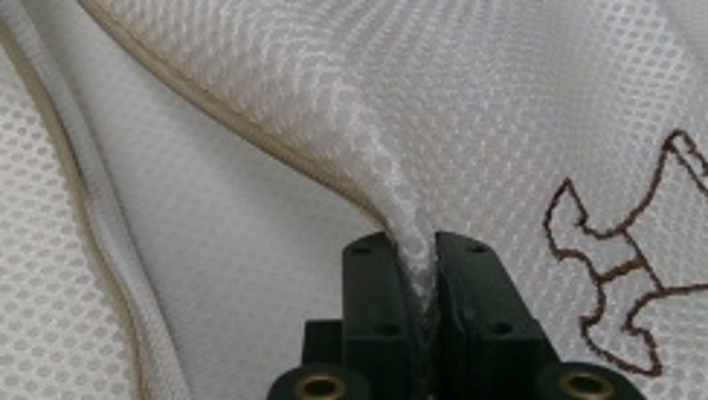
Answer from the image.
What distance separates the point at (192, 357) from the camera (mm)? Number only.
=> 147
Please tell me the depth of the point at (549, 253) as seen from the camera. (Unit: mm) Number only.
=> 174
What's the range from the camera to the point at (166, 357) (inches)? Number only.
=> 5.3
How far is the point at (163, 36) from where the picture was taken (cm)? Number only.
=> 16.5
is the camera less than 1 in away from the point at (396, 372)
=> No.
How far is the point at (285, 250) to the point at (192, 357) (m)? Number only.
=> 0.035
